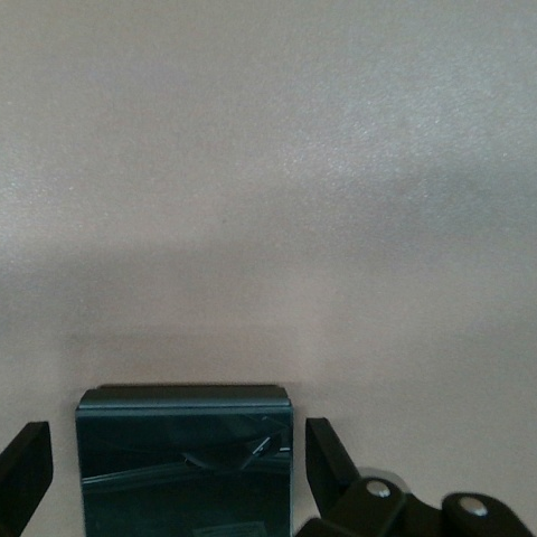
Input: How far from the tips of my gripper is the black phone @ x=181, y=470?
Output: 2.3 cm from the fingertips.
